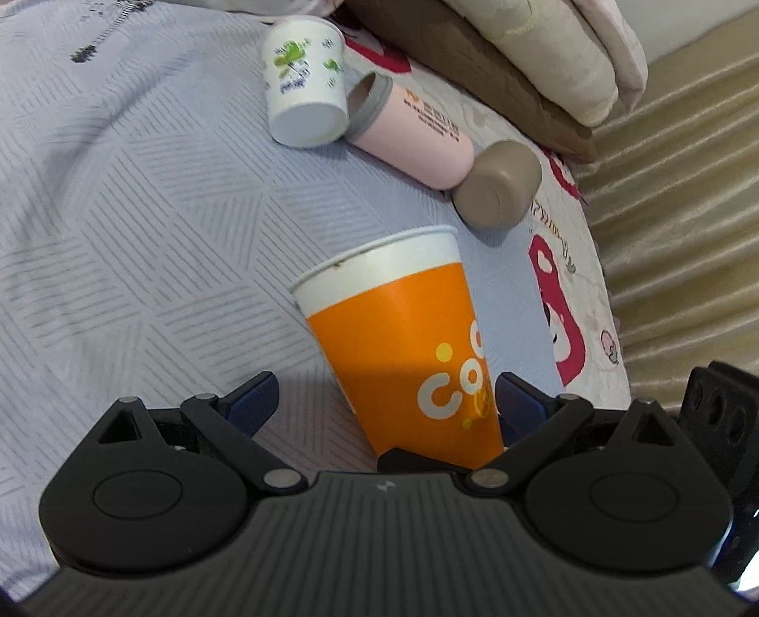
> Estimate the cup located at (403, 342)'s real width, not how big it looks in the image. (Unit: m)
It measures about 0.066 m.
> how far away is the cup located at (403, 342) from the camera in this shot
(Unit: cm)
13.4 cm from the camera.
